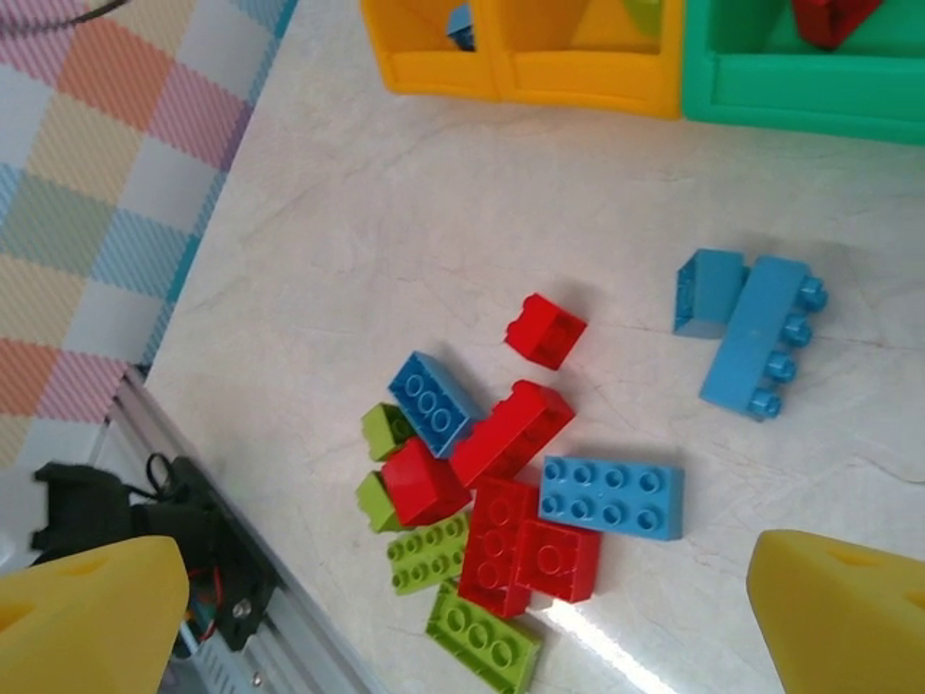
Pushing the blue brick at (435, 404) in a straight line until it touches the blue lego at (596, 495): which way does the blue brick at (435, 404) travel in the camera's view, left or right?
right
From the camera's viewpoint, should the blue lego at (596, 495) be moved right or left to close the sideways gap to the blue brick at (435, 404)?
left
